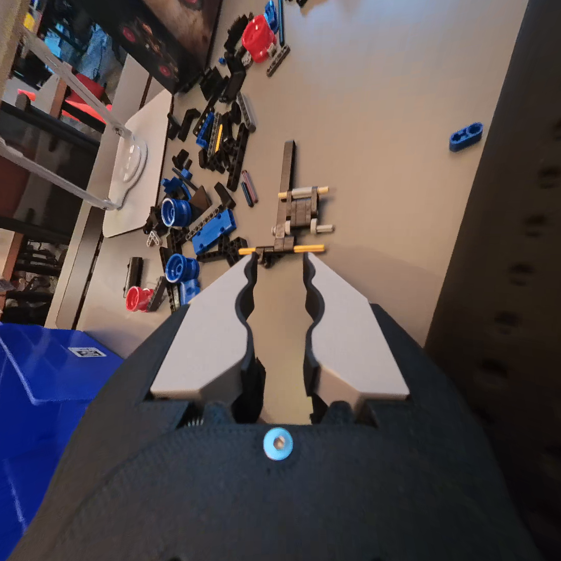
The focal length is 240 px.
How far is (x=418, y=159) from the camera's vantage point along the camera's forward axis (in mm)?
150

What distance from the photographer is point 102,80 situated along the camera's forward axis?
3.308m

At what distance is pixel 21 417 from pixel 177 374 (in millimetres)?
489

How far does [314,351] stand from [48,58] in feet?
1.570

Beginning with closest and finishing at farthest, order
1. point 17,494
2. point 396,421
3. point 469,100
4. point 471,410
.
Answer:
point 396,421
point 471,410
point 469,100
point 17,494

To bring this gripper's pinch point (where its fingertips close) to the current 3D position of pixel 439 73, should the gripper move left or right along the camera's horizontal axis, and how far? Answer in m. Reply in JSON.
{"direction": "right", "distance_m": 0.102}

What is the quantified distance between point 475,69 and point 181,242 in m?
0.279

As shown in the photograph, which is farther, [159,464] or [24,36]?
[24,36]

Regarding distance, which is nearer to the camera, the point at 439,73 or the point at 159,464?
the point at 159,464

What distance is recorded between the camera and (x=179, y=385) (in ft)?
0.211

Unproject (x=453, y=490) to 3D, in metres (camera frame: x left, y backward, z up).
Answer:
(-0.032, -0.043, -0.038)

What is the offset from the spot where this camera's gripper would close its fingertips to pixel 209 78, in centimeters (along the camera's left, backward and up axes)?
(9.0, -14.9, 24.2)

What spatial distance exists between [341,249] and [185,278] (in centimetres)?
16.4

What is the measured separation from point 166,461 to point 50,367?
270 millimetres

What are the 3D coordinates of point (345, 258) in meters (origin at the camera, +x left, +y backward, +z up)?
(-0.046, -0.166, 0.015)

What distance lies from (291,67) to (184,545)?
1.033 feet

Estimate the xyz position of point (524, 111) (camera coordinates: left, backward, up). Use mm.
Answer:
(-116, -112, 80)

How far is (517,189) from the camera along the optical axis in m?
0.107

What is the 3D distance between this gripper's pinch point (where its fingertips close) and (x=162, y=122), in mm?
351

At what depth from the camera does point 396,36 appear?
172mm

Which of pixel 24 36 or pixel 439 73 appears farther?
pixel 24 36

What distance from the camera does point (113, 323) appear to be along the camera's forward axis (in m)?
0.341

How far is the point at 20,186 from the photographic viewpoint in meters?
1.014

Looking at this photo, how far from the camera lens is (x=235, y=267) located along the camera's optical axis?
0.385ft

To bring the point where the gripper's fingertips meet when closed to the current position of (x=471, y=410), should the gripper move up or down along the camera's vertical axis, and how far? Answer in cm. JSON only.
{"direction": "down", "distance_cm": 7.1}

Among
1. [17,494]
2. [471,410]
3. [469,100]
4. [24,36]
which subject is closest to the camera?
[471,410]

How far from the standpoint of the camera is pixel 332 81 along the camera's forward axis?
19.7 cm
